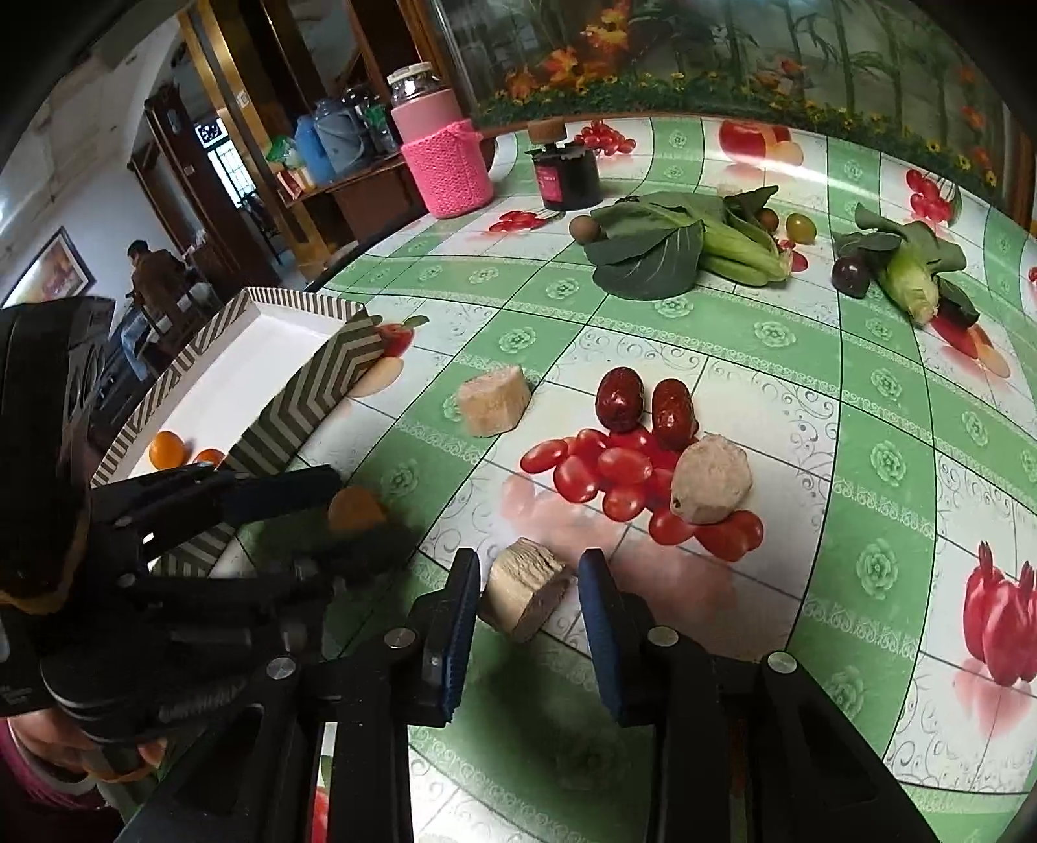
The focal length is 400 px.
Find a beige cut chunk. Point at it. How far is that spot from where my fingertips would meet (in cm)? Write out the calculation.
Where the fingertips would meet: at (525, 571), depth ≈ 12.9 cm
Beige cut chunk: at (527, 596), depth ≈ 10.7 cm
Forward = object depth - fingertip depth = 10.7 - 12.9 = -2.2 cm
Right of the fingertips ≈ 0.0 cm
Down from the fingertips ≈ 0.1 cm
Distance = √(forward² + right² + down²) = √((-2.2)² + 0.0² + 0.1²) = 2.2 cm
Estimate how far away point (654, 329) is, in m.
0.189
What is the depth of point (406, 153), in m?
0.310
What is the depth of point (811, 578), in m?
0.104
